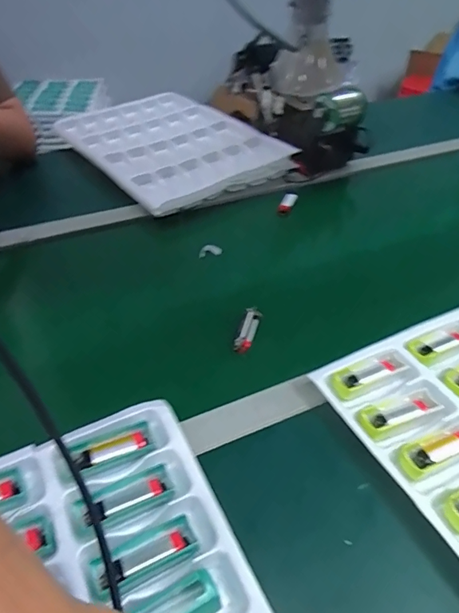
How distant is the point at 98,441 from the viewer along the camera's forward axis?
41.4 centimetres

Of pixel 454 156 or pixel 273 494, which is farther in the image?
pixel 454 156

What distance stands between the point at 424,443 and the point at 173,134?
0.78 m

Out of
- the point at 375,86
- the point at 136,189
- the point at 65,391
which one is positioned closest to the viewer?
the point at 136,189

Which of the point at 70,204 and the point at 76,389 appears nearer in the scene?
the point at 76,389

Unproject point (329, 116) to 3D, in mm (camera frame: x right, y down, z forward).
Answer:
(177, -336, 794)

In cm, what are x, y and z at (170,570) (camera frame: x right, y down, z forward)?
(-4.4, 19.8, 33.8)

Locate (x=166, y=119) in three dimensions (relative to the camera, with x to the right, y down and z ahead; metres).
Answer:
(-0.141, -0.418, 1.005)

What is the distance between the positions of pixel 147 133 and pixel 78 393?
0.56m

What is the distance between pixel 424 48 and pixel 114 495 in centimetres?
253.1

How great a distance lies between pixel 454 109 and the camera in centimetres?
126.3

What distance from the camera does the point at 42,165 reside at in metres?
0.90

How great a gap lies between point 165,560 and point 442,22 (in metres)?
2.57

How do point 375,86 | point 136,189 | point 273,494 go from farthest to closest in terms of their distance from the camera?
point 375,86 > point 136,189 > point 273,494

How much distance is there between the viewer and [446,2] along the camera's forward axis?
2060mm

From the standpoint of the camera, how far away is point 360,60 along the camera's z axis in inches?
83.49

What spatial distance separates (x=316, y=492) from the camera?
0.41 meters

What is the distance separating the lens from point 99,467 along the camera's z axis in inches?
15.63

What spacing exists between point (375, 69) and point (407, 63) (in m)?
0.19

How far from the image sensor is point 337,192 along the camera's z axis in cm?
91.6

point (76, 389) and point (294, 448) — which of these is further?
point (76, 389)

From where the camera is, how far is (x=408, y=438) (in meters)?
0.42

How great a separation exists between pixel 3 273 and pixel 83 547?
0.49 metres
